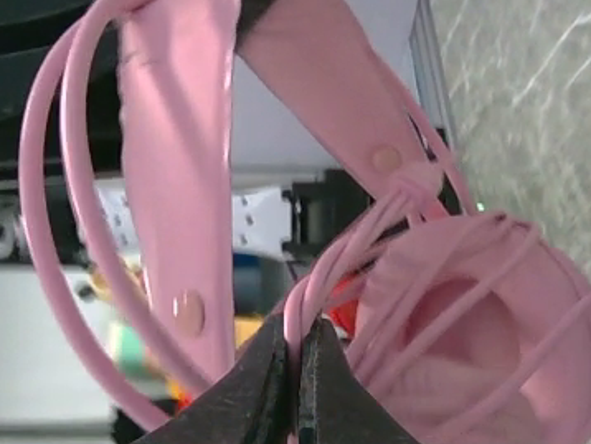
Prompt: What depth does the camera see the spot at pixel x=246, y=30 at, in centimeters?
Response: Around 24.1 centimeters

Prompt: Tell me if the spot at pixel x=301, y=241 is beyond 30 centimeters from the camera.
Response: Yes

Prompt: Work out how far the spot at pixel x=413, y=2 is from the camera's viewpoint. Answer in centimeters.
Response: Around 76.2 centimeters

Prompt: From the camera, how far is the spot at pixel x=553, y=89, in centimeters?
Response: Around 38.8 centimeters

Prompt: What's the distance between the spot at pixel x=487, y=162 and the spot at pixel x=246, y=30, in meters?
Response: Around 0.321 meters

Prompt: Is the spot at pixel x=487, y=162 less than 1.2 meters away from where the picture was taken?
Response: Yes

